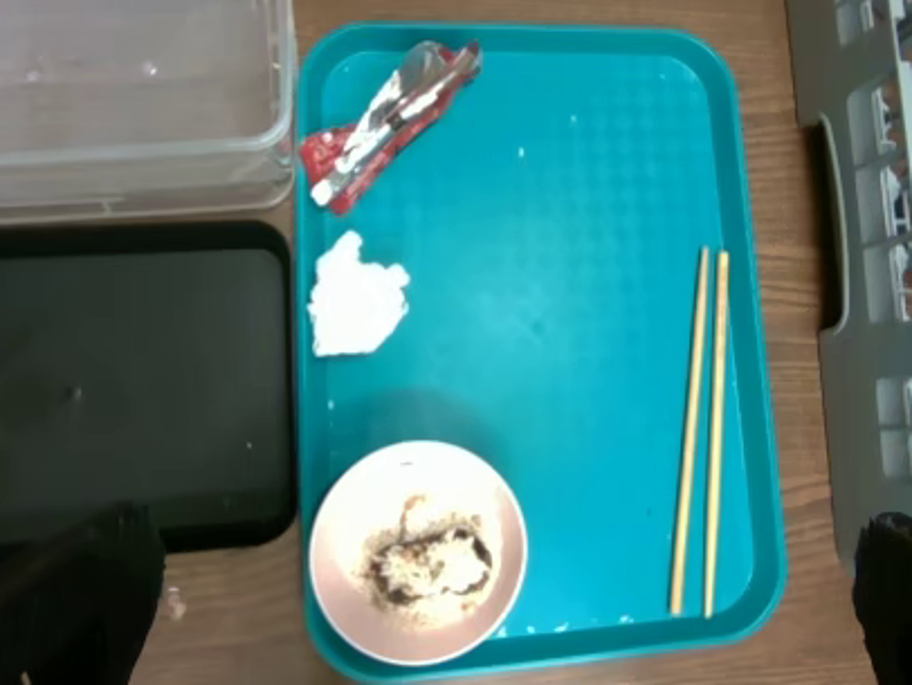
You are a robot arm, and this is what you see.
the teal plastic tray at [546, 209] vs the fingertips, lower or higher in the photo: Higher.
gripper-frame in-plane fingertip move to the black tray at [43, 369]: In the gripper frame, pointing the fingers straight at the black tray at [43, 369] calls for a shift of 11 inches left and 6 inches down.
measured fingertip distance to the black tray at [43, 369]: 17 inches.
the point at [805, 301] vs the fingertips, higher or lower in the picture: Higher.
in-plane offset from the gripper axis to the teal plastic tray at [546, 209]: It's 1 inch right and 4 inches down in the gripper's frame.
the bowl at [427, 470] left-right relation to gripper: Left.
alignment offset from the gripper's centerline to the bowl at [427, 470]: The in-plane displacement from the gripper axis to the bowl at [427, 470] amounts to 2 inches left and 9 inches down.
